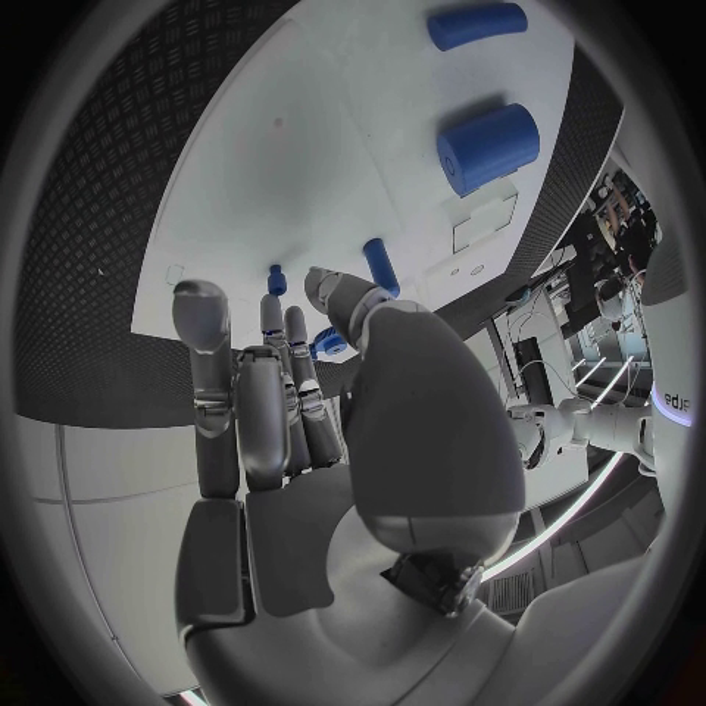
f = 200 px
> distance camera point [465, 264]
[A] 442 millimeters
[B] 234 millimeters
B
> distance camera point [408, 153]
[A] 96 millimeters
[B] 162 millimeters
A
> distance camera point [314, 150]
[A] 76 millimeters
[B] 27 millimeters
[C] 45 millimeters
A
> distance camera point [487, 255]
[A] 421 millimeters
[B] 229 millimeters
B
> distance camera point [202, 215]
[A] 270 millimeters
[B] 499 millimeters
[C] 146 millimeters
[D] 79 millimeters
D
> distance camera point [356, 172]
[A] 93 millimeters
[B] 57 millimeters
A
